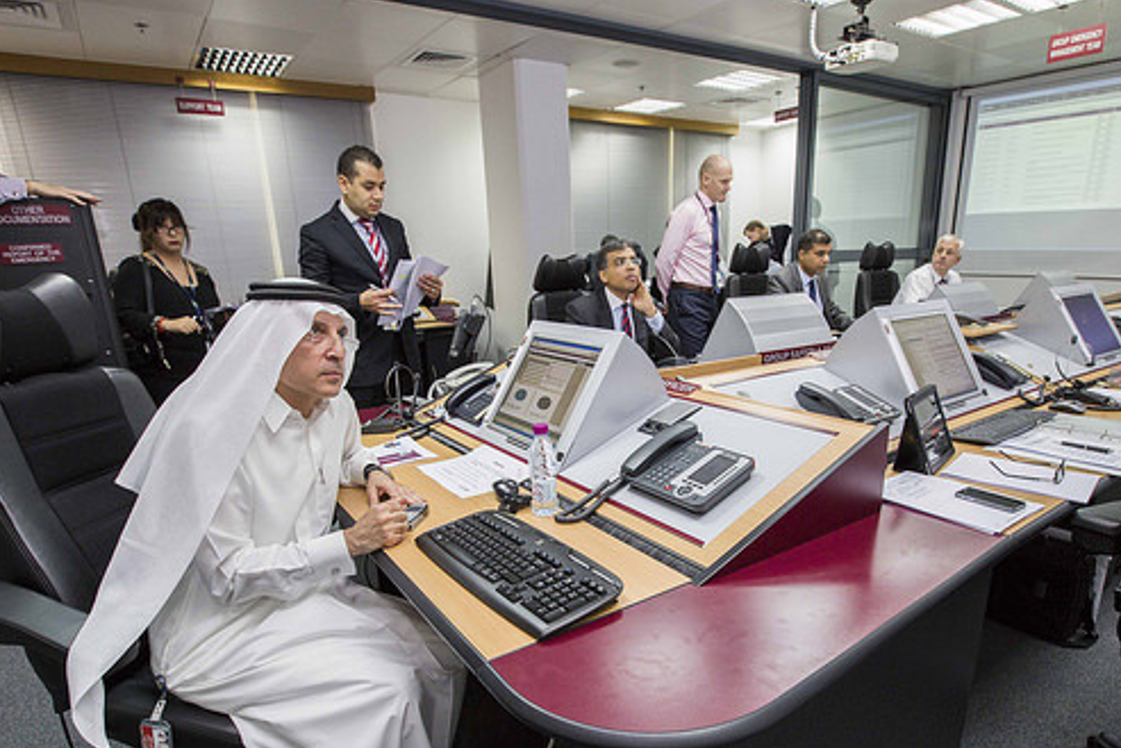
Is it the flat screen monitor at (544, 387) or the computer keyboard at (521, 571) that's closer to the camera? The computer keyboard.
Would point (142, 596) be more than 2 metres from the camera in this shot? No.
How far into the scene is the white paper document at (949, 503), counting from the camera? Approximately 1.66 metres.
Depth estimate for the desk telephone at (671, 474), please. Approximately 1.60 metres.
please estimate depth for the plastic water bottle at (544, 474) Approximately 1.58 metres.
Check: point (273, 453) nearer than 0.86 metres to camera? No.
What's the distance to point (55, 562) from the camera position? Approximately 1.46 metres.
